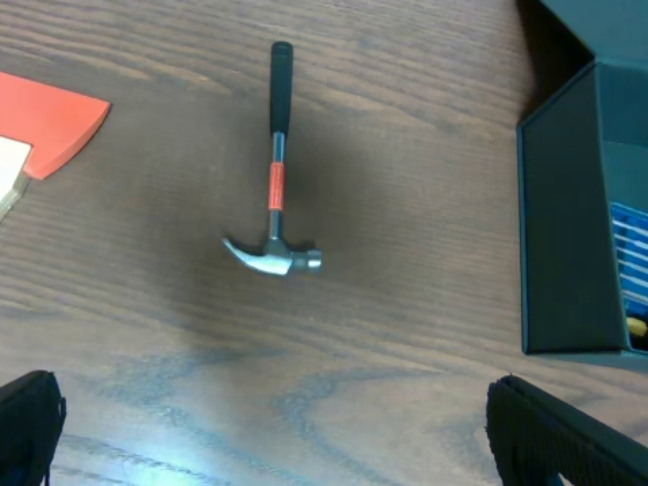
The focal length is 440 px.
- Which image half, left or right, should the arm drop a lid in so it shares a side with the orange scraper?
- Left
- If this photo were printed on thin paper and viewed from the printed side, on which side would the orange scraper be: right or left?
- Left
